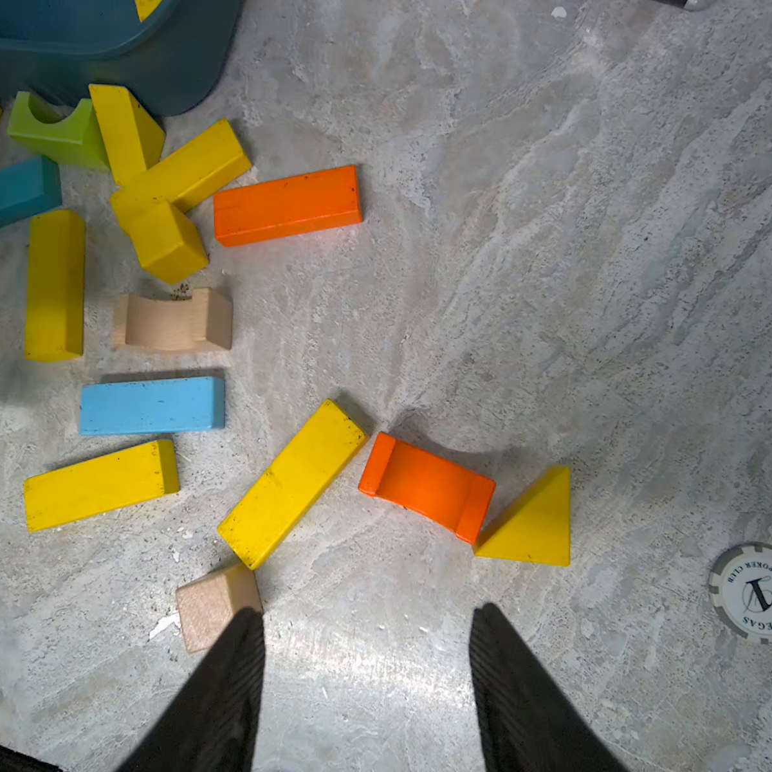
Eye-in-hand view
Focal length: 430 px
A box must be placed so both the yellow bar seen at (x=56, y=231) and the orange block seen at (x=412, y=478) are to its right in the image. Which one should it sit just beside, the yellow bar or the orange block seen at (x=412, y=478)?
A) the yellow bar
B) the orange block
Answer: A
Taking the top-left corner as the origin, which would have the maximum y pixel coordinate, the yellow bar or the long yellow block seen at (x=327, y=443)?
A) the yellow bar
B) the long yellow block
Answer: B
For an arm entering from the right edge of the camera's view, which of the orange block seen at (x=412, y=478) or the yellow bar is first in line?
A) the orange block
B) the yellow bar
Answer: A
